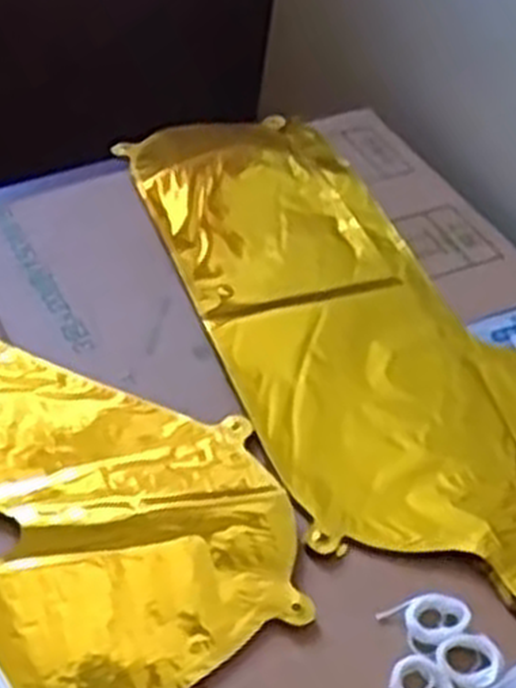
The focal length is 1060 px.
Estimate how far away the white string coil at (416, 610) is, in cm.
47.6
